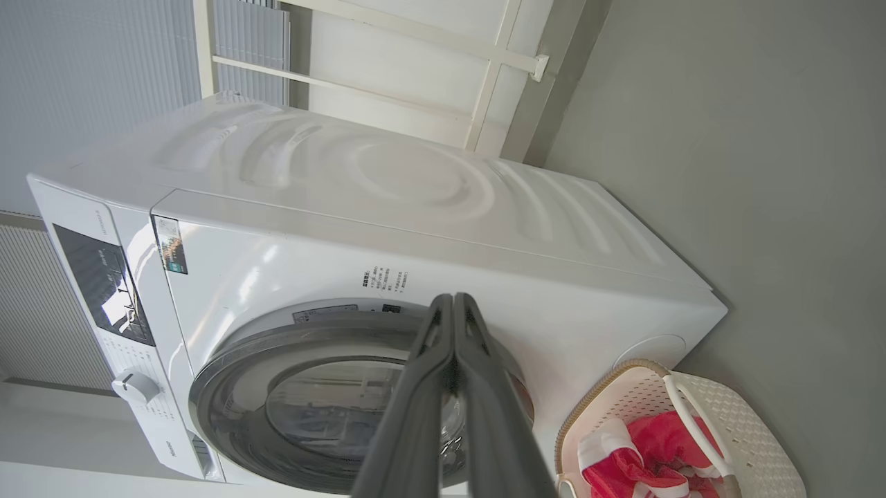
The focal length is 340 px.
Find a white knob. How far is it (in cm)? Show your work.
Location: (135, 387)
Edge pixels: (121, 373), (149, 401)
Size in the image = sqrt((149 - 121)**2 + (401 - 373)**2) = 40 px
True size ~ 5.2 cm
Distance from the camera = focal length * true size / size in the image = 340 * 5.2 / 40 = 44.2 cm
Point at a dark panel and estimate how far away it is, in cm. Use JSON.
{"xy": [104, 283], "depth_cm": 36.2}
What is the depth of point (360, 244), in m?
0.364
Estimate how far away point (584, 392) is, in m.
0.526
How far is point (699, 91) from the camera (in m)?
0.574
